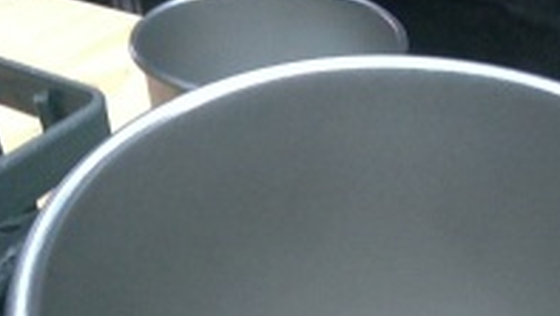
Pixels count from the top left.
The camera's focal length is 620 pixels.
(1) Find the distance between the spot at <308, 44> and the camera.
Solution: 0.217 m
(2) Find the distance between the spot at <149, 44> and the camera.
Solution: 0.191 m
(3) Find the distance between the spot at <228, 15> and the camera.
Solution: 0.213 m
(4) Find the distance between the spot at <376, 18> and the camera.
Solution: 0.195 m
